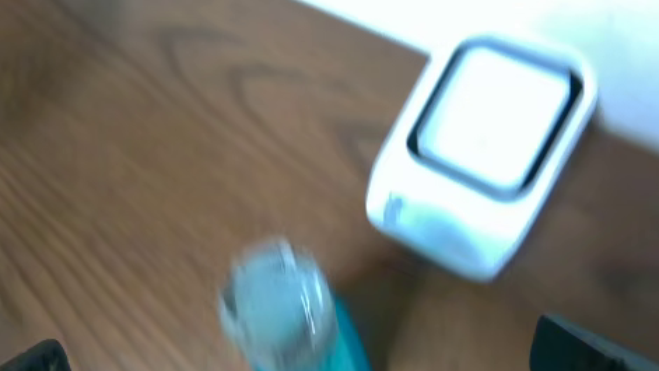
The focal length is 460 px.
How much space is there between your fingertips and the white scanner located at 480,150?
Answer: Approx. 19.6 centimeters
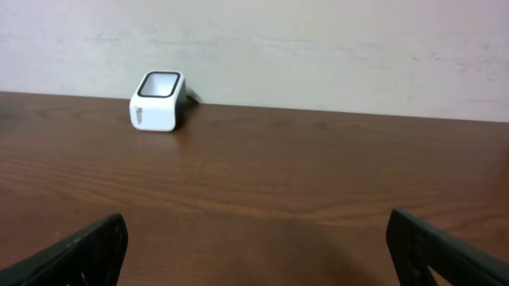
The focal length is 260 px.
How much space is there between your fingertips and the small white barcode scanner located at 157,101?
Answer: Approx. 43.2 centimeters
